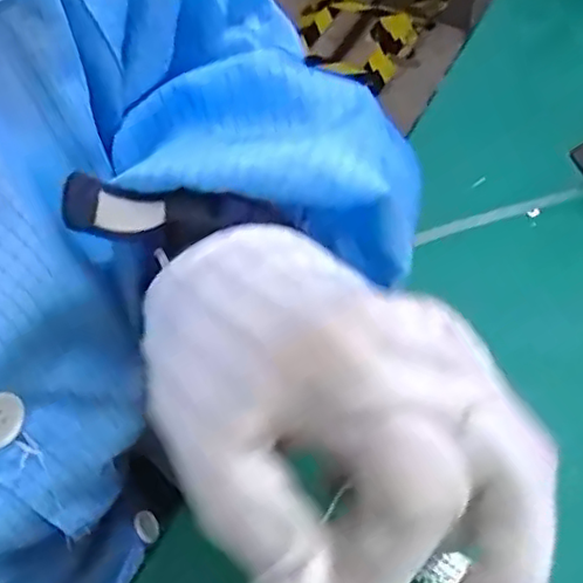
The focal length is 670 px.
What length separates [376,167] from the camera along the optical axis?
23.1 cm

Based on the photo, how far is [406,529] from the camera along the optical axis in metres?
0.14

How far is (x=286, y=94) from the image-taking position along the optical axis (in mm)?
259

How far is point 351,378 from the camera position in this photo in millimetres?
156

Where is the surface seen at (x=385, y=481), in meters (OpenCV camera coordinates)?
(0.021, 0.043, 0.148)

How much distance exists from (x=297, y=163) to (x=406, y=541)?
0.13 meters

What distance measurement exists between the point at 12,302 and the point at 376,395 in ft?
0.35

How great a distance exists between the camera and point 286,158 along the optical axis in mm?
228

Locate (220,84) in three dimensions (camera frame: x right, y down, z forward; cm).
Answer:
(-2.7, -7.5, 26.2)

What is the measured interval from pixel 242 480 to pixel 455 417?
53 millimetres

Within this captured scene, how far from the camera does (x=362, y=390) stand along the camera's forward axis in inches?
6.10

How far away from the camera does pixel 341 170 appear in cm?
22.7

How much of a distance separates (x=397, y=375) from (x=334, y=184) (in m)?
0.09

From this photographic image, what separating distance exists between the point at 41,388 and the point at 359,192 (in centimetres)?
12.5

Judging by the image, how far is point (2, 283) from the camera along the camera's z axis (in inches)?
7.44

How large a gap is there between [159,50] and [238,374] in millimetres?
146

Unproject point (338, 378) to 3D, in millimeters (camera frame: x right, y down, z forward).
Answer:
(11, 21, 157)

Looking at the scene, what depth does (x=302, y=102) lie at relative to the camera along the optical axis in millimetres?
258
